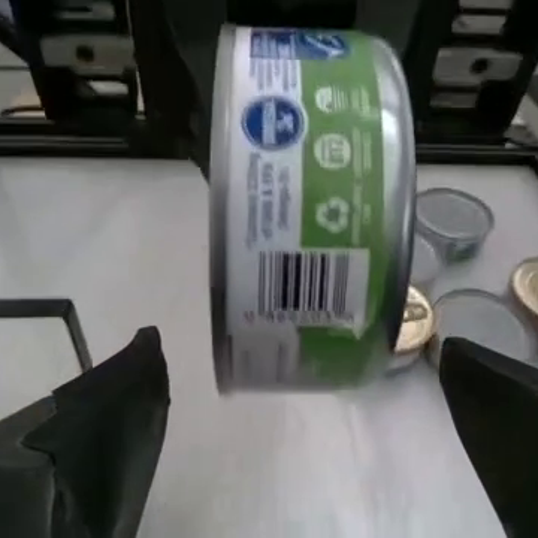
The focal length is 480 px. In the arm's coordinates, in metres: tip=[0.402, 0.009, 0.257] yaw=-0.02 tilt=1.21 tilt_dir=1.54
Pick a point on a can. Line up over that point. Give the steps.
Can: pixel (313, 209)
Spot straight below the gripper: (313, 352)
Error right in the image: about -0.005 m
Error up in the image: about -0.004 m
Image right, in the arm's axes = (cos(yaw), sin(yaw)) = (cos(-0.02), sin(-0.02)) = (1.000, -0.020)
Image up, in the arm's axes = (-sin(yaw), cos(yaw)) = (0.020, 1.000)
Move = error right * image right + error up * image up = -0.005 * (1.000, -0.020) + (-0.004) * (0.020, 1.000) = (-0.005, -0.004) m
New position = tip + move = (0.402, 0.009) + (-0.005, -0.004) = (0.397, 0.005) m
Distance to move = sqrt((-0.005)^2 + (-0.004)^2) = 0.006 m
Lined up before moving (within 0.02 m)? 0.006 < 0.02, so yes
